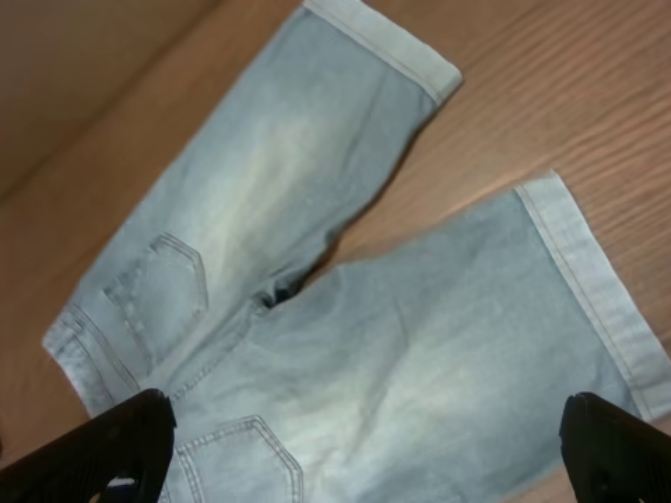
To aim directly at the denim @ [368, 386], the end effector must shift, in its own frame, down.
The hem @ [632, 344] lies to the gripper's right.
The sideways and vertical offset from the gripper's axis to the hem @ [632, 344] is 0.20 m right and 0.13 m down.
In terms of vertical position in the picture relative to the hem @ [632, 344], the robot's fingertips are further down.
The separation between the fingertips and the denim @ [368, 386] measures 0.32 m.
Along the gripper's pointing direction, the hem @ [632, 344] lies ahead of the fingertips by 0.20 m.
